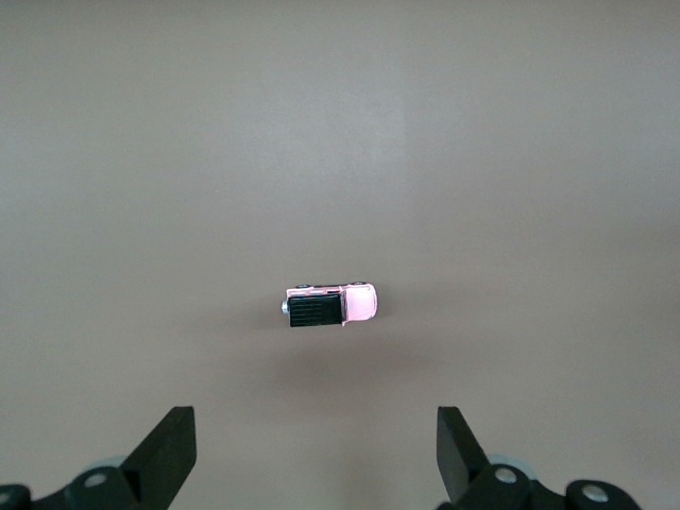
What is the Euclidean distance between pixel <529, 271> and the pink jeep toy at <332, 306>?
[1] 6 inches
[2] 3 inches
[3] 12 inches
=> 3
How far away from the viewer does pixel <350, 256> sit?
[1] 6 inches
[2] 23 inches
[3] 12 inches
[4] 45 inches
=> 2
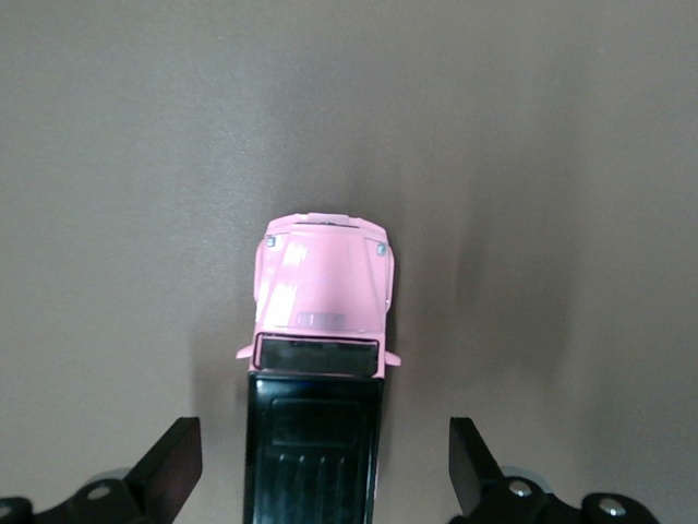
What is the Euclidean distance between pixel <192, 420> and the black roof at <314, 448> in inches? A rough figure will do.
=> 2 inches
How far away from the viewer does the black roof at <314, 448> sit?
[1] 3 inches
[2] 1 inch
[3] 2 inches
[4] 5 inches
=> 4
